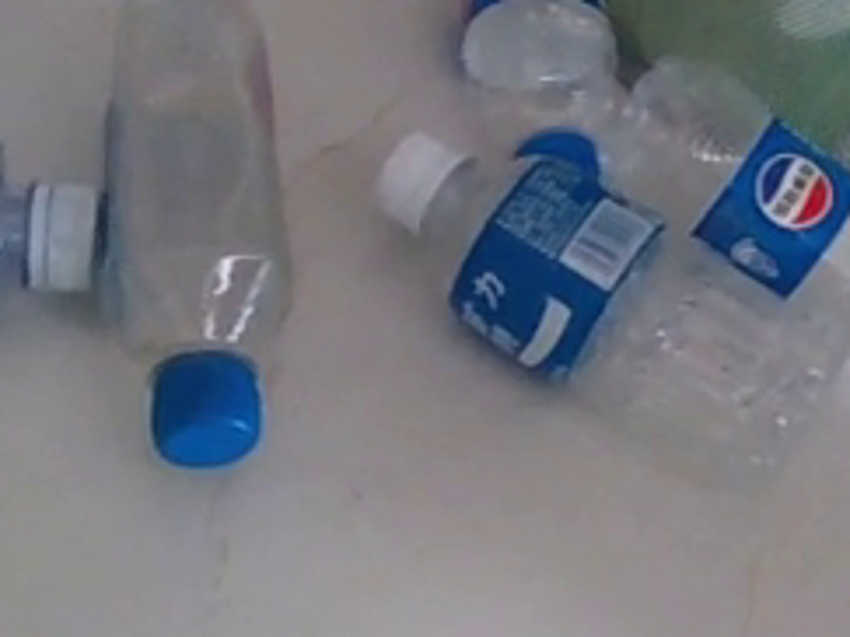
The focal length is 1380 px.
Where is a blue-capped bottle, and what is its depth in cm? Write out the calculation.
Location: (697, 148)
Endpoints: (768, 285), (847, 169)
Apparent size = √((847 - 768)² + (285 - 169)²) = 140 px
Actual size ≈ 4.9 cm
Depth = focal length · actual size / apparent size = 1380 · 4.9 / 140 = 48.3 cm
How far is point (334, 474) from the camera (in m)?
0.421
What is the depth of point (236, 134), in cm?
43.1
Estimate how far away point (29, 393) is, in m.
0.410
